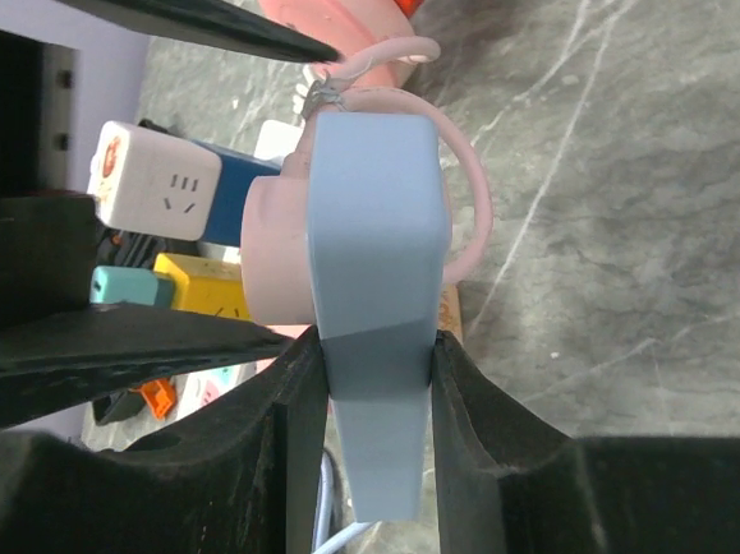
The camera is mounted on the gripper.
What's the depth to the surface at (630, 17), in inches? 9.8 in.
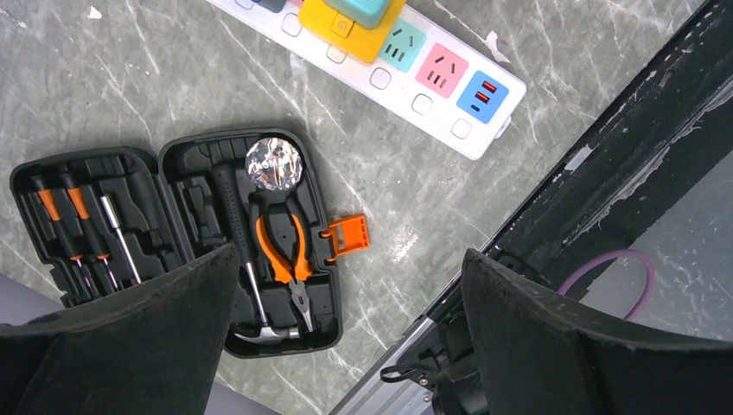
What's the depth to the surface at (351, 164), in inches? 14.8 in.
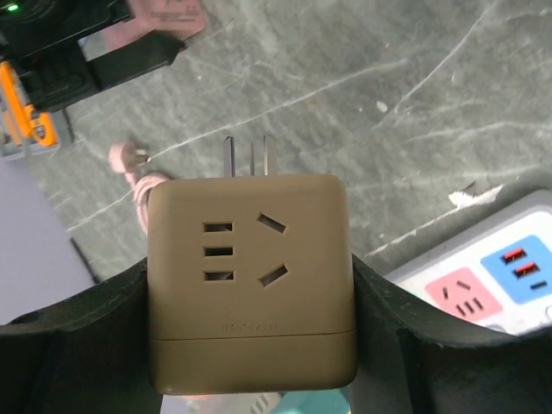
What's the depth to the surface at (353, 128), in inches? 10.6 in.
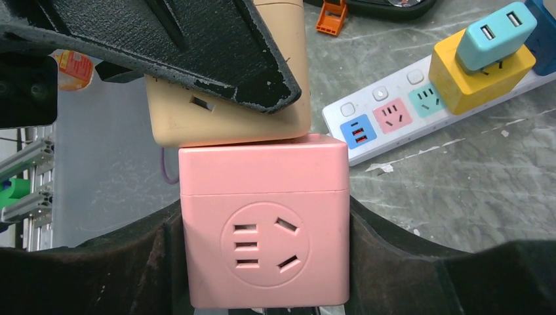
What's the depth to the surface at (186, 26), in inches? 3.2 in.
